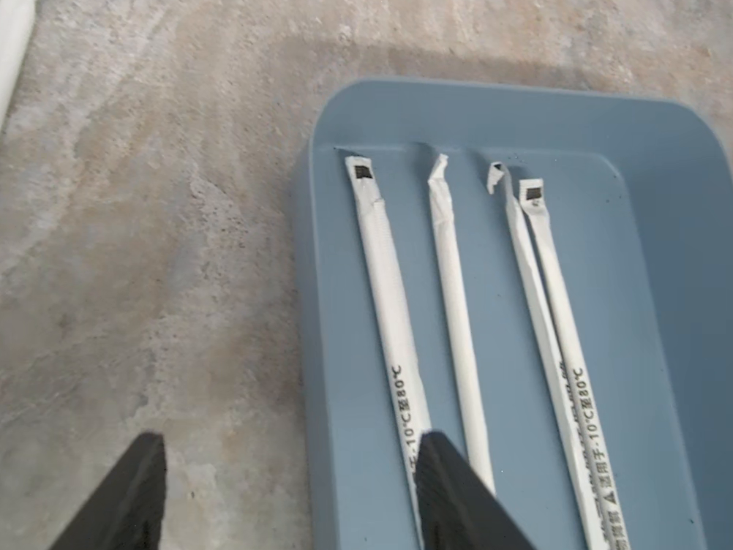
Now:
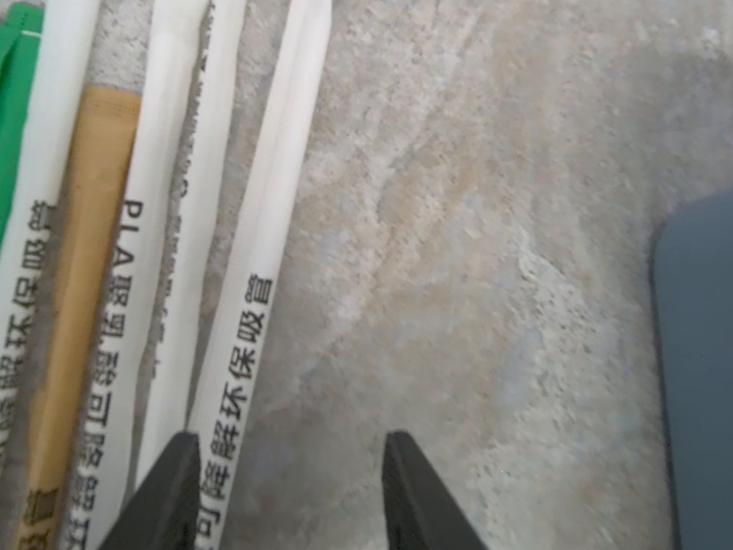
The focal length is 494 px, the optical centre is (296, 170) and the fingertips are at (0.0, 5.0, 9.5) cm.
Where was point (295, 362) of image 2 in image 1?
out of view
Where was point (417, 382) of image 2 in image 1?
[102, 273]
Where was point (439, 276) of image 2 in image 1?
[124, 196]
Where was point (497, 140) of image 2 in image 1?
[176, 99]
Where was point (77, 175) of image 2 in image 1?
out of view
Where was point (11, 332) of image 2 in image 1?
out of view
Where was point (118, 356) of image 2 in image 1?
out of view
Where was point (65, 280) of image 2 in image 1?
out of view
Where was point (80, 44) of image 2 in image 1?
out of view
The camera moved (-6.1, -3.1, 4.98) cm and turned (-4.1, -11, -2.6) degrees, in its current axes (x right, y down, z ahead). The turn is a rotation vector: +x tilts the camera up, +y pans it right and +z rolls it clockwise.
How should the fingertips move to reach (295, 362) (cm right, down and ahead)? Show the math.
Same point in image 1: out of view, so can't triangulate
Estimated depth ~ 11.5 cm
Right of the camera ~ 0.0 cm
Down from the camera ~ 4.2 cm
From the fingertips = (right, down, depth) - fingertips = (0.0, 4.2, 11.5) - (0.0, 5.0, 9.5) = (0.0, -0.8, 2.0) cm
Would the fingertips close on that exact spot? no
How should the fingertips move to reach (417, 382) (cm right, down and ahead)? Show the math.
Same point in image 1: (102, 273)
Lens distortion: small
Without the rotation = (102, 273) rotated by (4.1, 11, 2.6) degrees = (203, 226)
Disparity in x = 203 - 417 = -214 px
Pixels from centre = 203 - 296 = -93 px
Depth = (focal length * move right - pixels from centre * move ahead) / disparity = (494 * (-6.1) - (-93) * 4.98) / (-214) = (-3013.4 - (-463.14)) / (-214) = -2550.26 / (-214) = 11.9 cm
Right of the camera ~ 2.9 cm
Down from the camera ~ 4.8 cm
From the fingertips = (right, down, depth) - fingertips = (2.9, 4.8, 11.9) - (0.0, 5.0, 9.5) = (2.9, -0.2, 2.4) cm
Would the fingertips close on that exact spot? no
